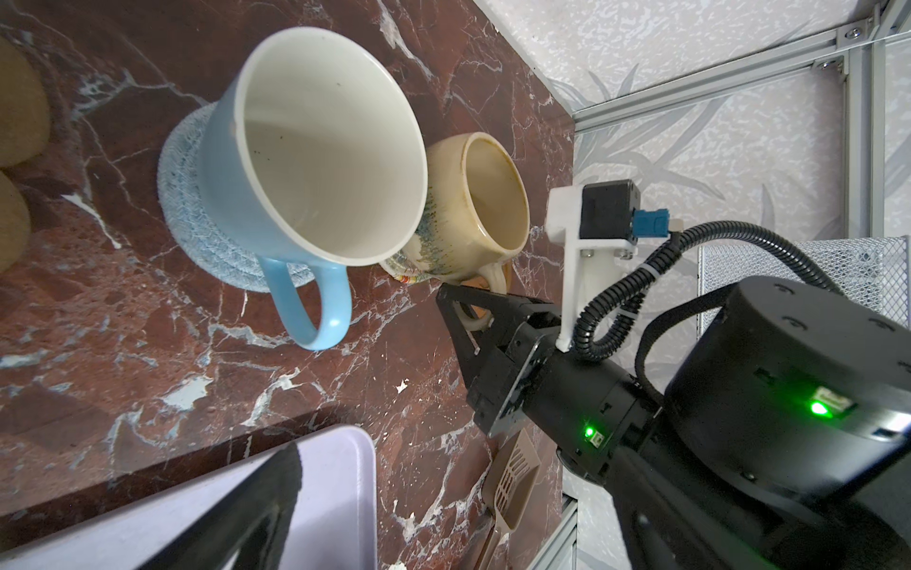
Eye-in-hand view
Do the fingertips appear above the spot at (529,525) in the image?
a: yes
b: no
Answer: a
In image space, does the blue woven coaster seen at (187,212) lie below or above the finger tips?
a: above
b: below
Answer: a
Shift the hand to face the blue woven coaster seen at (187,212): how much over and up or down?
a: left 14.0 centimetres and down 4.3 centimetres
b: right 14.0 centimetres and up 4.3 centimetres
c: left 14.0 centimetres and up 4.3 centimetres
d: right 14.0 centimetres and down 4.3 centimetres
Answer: c
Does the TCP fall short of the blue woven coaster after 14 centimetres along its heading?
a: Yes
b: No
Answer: b
